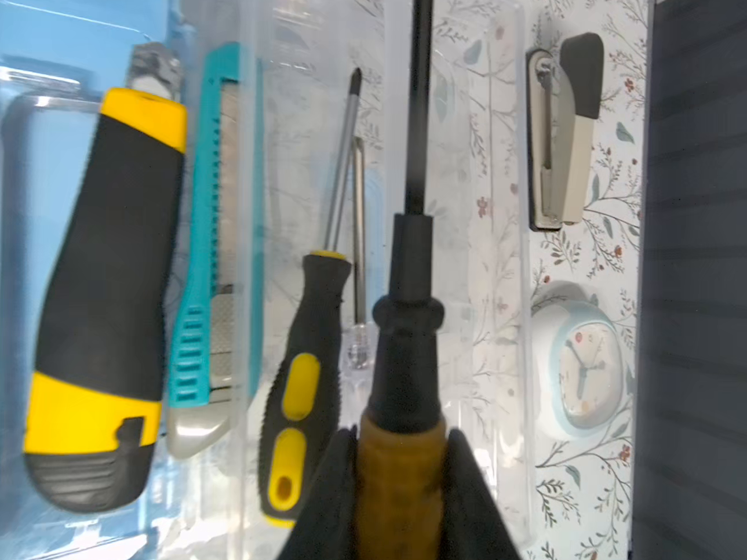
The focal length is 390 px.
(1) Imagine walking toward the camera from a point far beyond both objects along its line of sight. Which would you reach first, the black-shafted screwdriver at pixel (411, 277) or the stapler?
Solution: the stapler
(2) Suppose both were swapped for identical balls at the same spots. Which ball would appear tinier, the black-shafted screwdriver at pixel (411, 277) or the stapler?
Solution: the stapler
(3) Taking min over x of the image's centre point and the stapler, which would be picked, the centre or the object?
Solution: the centre
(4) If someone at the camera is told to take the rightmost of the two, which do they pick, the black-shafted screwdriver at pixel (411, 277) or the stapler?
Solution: the stapler
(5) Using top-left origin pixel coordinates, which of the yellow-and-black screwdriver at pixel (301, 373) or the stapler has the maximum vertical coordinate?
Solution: the yellow-and-black screwdriver
